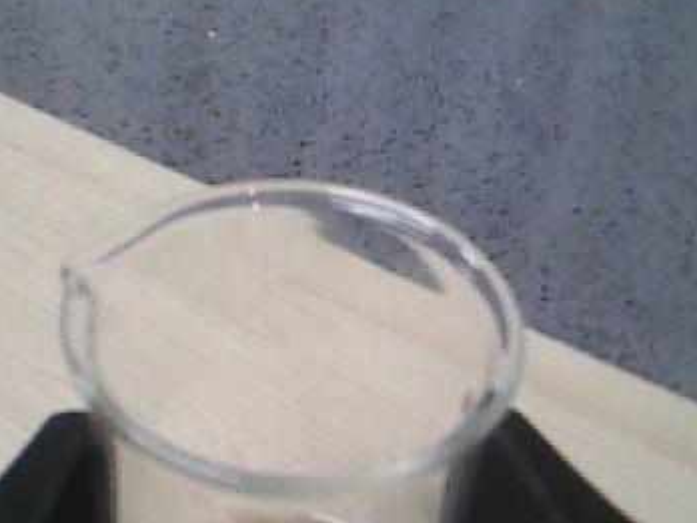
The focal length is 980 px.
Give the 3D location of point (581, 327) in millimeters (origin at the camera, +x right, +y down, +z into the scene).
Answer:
(55, 15, 235)

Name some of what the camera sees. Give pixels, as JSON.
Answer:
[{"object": "glass beaker", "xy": [289, 439]}]

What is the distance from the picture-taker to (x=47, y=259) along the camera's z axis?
207 mm

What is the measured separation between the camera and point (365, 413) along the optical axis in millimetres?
137

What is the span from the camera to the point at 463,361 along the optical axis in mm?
128

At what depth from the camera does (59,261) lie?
0.677 feet

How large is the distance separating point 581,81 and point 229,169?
0.435ft

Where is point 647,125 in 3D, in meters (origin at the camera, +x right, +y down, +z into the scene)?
(0.094, -0.043, 0.315)

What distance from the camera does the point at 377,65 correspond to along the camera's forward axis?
1.085 ft

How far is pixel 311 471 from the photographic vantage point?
142 millimetres

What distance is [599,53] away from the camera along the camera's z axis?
0.352 meters

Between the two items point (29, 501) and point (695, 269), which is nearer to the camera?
point (29, 501)

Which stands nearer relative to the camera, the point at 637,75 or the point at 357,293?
the point at 357,293

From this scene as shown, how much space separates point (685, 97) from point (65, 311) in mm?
271

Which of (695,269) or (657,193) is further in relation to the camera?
(657,193)

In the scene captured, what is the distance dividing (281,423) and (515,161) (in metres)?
0.171

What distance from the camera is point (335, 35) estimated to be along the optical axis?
0.346 metres
